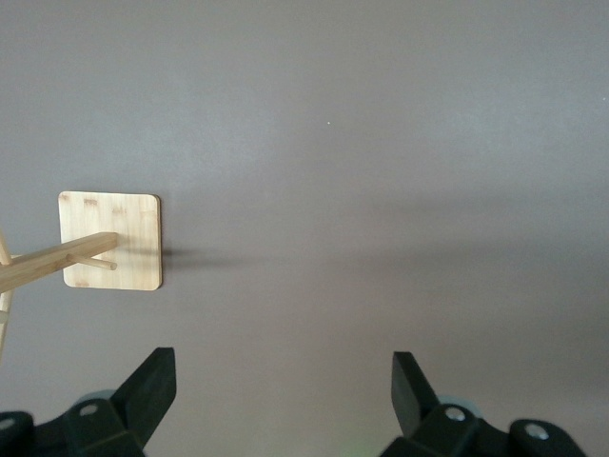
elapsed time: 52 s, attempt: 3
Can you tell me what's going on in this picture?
A light wooden stand with a square base lies at the left of a plain grey surface, with two black gripper fingers reaching in from the bottom edge.
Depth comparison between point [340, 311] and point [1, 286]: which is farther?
Point [340, 311]
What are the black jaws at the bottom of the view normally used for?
They are normally used for grasping and holding objects.
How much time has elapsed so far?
The elapsed time is 52 seconds.
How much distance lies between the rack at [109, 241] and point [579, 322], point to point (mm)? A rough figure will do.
About 798 mm
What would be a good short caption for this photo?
Gripper near a wooden stand
